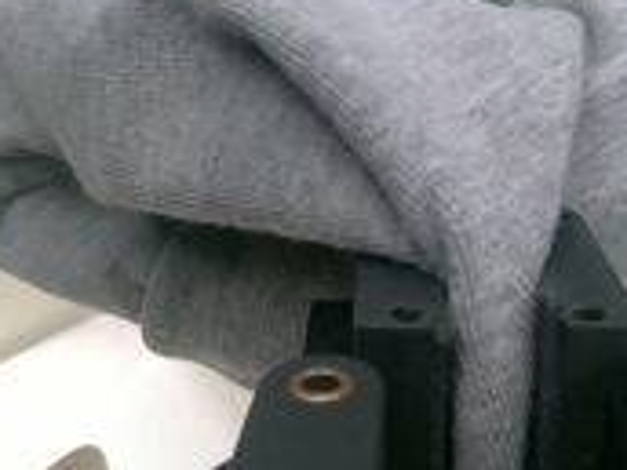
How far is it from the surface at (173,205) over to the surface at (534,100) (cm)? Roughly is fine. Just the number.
5
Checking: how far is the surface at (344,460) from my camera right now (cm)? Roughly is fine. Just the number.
6
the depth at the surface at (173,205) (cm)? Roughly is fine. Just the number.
10
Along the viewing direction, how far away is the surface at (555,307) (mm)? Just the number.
81
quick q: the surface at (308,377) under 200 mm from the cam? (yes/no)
Yes
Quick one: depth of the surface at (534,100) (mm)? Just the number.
100
